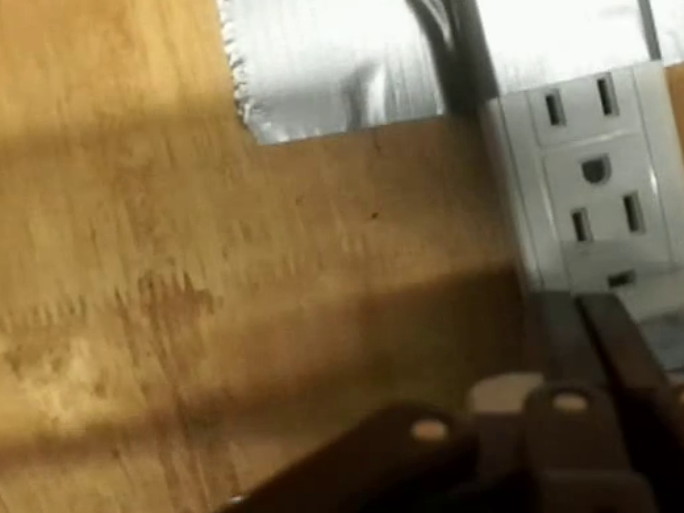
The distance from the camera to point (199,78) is 0.26 metres.
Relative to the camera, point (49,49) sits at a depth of 0.26 metres.
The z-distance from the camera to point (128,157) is 0.26 metres.
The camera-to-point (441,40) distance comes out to 0.25 metres.
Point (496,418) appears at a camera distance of 0.13 metres.
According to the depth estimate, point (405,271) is 0.26 metres from the camera.
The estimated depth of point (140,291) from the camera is 0.26 metres.
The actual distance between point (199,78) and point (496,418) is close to 0.16 metres.
